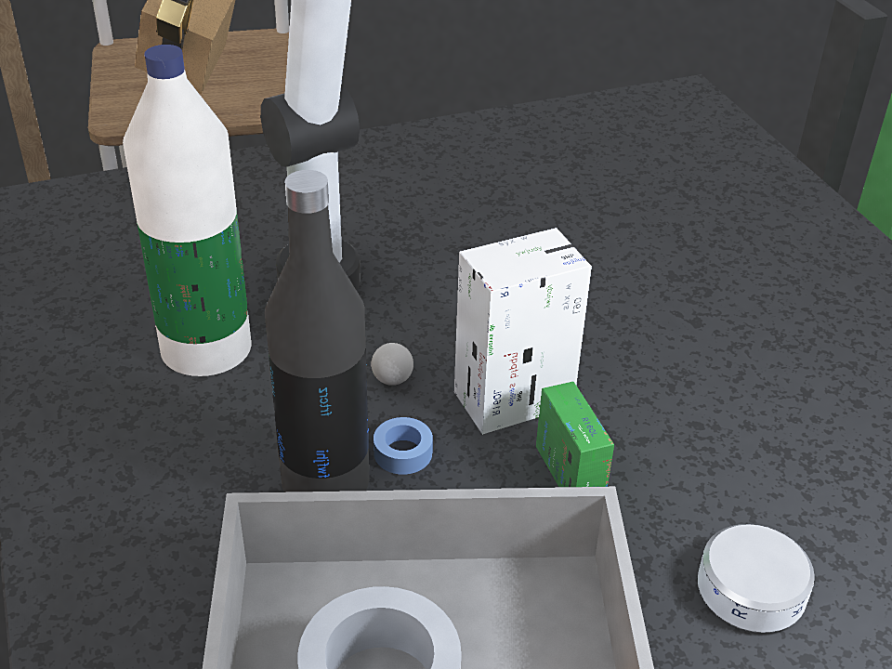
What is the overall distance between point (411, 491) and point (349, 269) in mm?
350

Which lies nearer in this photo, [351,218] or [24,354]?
[24,354]

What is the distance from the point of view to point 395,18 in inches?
145.13

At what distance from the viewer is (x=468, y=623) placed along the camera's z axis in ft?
2.874

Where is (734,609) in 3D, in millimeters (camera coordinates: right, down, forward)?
(218, 208, 868)

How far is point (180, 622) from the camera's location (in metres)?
0.875

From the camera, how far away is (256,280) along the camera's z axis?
121.0cm

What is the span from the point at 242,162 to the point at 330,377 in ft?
1.954

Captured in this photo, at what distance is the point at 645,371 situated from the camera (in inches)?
43.75

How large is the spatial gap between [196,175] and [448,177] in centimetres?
47.1

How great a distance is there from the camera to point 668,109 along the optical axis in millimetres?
1518

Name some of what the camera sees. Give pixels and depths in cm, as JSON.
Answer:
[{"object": "box", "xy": [518, 325], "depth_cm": 97.2}, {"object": "bottle", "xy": [187, 221], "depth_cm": 98.0}]

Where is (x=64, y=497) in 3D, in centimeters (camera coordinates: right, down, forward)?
(-32.3, 13.8, 96.9)

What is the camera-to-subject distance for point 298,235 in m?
0.814

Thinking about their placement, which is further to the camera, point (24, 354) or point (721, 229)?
point (721, 229)

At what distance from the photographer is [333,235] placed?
1148mm

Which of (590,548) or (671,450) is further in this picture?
(671,450)

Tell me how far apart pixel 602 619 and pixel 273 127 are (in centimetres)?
53.4
